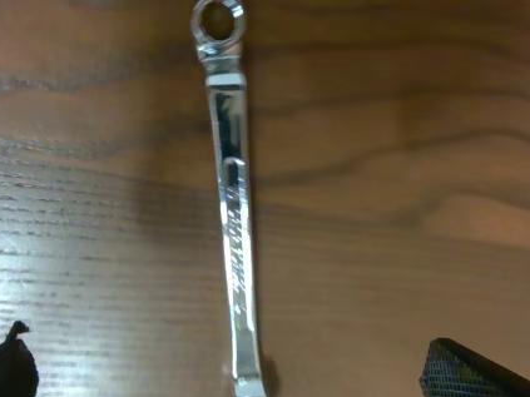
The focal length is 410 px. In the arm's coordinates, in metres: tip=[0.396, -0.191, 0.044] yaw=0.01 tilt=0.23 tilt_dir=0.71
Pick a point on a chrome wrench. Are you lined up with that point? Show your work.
Chrome wrench: at (219, 51)
Going straight down, the gripper lands at: (198, 276)
Gap right in the image ≈ 0.007 m
Gap up in the image ≈ 0.076 m
Image right, in the arm's axes = (cos(yaw), sin(yaw)) = (cos(0.01), sin(0.01)) = (1.000, 0.010)
Image up, in the arm's axes = (-sin(yaw), cos(yaw)) = (-0.010, 1.000)
Move = gap right * image right + gap up * image up = 0.007 * (1.000, 0.010) + 0.076 * (-0.010, 1.000) = (0.006, 0.076) m
New position = tip + move = (0.396, -0.191) + (0.006, 0.076) = (0.402, -0.115) m
Length of the move = sqrt(0.006^2 + 0.076^2) = 0.076 m
Lined up (within 0.02 m)? 0.076 >= 0.02, so no
